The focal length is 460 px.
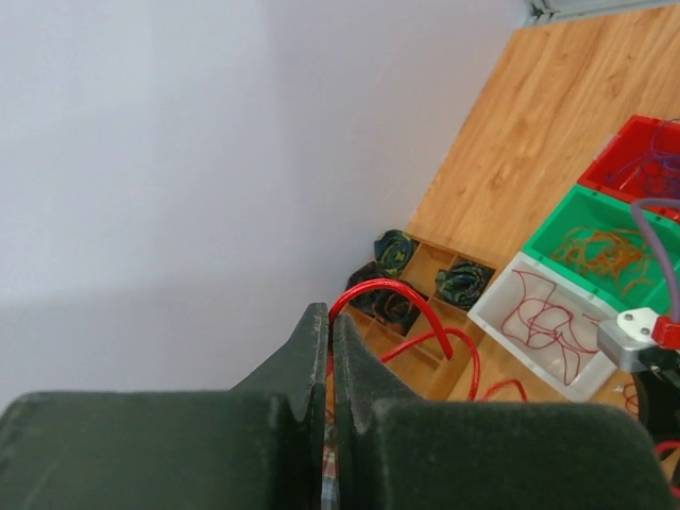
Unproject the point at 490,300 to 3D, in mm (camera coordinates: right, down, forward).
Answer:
(218, 66, 669)

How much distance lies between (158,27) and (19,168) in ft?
0.839

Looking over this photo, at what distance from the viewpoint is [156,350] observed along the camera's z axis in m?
0.711

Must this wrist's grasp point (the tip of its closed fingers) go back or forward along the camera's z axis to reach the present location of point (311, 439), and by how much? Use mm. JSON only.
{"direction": "back", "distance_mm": 99}

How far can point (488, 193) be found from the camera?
2.784 ft

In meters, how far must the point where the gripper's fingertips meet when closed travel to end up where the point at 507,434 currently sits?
0.117

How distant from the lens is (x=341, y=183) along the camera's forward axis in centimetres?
83.7

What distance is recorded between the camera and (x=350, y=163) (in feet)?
2.744

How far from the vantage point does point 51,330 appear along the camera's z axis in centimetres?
62.0

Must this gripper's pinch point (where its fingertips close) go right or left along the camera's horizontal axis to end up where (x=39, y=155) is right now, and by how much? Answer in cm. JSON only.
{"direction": "left", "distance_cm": 37.4}

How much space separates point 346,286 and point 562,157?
0.444m

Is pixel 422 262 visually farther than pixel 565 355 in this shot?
Yes

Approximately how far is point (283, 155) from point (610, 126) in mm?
530

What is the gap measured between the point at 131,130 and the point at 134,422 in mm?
671

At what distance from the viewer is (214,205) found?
2.333 ft

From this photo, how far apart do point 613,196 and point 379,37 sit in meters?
0.468

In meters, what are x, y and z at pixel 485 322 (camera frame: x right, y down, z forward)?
(0.205, 0.096, 0.651)

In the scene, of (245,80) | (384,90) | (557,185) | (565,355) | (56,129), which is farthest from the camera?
(384,90)

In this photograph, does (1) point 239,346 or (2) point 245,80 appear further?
(1) point 239,346

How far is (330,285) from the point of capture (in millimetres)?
877

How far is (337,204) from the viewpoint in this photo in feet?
2.761

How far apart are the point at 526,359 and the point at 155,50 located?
2.090 feet

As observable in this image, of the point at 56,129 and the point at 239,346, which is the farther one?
the point at 239,346

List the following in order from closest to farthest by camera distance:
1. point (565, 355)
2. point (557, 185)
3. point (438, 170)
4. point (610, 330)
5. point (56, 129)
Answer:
point (610, 330) → point (56, 129) → point (565, 355) → point (557, 185) → point (438, 170)

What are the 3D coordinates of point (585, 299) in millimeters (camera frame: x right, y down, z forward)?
(305, 55, 570)

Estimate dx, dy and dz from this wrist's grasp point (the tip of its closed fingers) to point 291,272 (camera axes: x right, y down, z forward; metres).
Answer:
(-0.084, 0.011, 0.670)

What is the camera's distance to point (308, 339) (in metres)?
0.110
